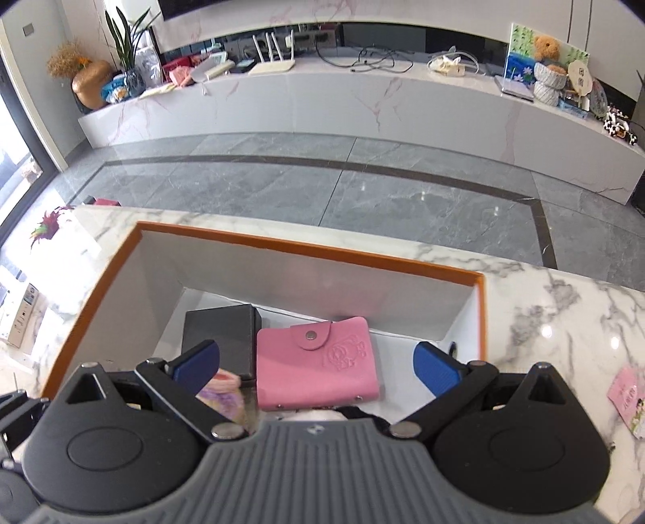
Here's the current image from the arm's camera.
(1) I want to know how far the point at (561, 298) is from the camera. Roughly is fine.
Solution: It's 11 in away.
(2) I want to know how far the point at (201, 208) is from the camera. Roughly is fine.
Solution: It's 42 in away.
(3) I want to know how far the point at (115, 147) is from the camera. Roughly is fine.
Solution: It's 64 in away.
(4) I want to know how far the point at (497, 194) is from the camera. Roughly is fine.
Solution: It's 37 in away.
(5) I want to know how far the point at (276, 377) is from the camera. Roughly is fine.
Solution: It's 10 in away.
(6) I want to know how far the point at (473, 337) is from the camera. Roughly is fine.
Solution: It's 7 in away.
